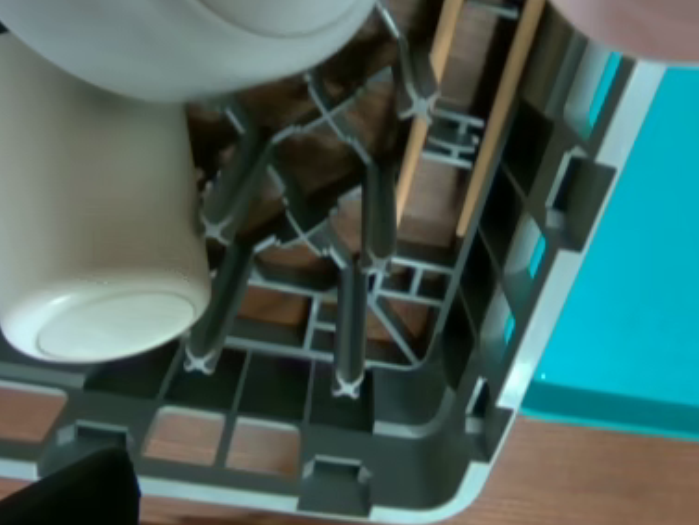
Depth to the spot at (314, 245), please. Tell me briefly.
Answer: Approximately 10.2 inches.
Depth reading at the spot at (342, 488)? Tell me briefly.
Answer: Roughly 9.9 inches from the viewpoint.
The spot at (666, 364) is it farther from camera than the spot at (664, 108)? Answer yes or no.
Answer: yes
